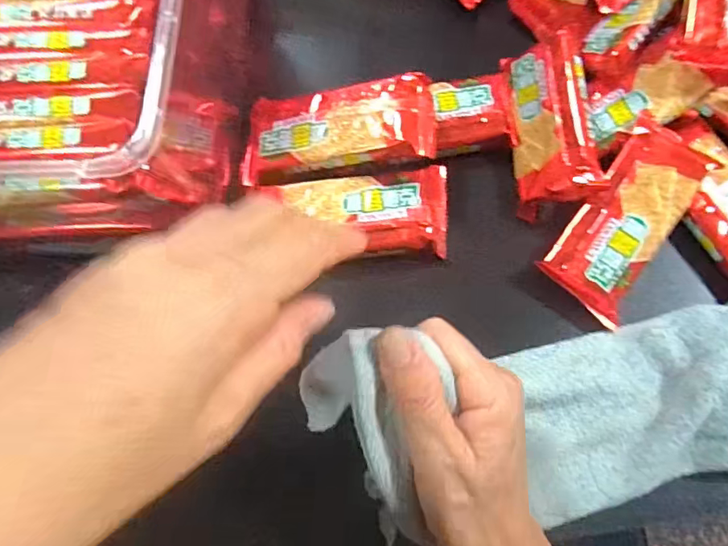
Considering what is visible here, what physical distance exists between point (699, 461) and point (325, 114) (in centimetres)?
29.6

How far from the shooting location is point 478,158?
34.8cm

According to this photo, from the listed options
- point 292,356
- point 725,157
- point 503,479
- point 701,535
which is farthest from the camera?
point 701,535

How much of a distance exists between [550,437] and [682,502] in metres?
0.850

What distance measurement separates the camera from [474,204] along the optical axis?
34.2 centimetres

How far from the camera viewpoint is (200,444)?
0.163m

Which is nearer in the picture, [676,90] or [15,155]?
[15,155]

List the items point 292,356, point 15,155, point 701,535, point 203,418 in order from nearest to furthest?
point 203,418
point 292,356
point 15,155
point 701,535

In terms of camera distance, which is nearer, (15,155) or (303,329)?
(303,329)

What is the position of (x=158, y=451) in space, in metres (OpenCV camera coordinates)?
(-0.054, 0.048, 0.154)

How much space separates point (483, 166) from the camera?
0.347 meters

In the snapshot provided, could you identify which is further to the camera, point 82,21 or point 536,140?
point 536,140

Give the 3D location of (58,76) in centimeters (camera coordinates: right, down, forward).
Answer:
(-13.9, -9.2, 27.0)

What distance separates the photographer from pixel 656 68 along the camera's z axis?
12.49 inches

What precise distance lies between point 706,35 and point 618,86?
56 mm

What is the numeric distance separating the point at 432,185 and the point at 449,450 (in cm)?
17.7

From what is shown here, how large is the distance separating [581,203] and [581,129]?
0.045 m

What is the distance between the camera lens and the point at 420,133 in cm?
31.6

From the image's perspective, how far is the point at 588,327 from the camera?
304mm

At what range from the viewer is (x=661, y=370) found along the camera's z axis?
28.1 centimetres

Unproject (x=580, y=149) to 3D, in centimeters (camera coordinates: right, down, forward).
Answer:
(13.1, -7.4, 30.3)

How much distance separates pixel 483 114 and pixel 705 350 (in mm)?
195

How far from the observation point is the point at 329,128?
33.6 centimetres
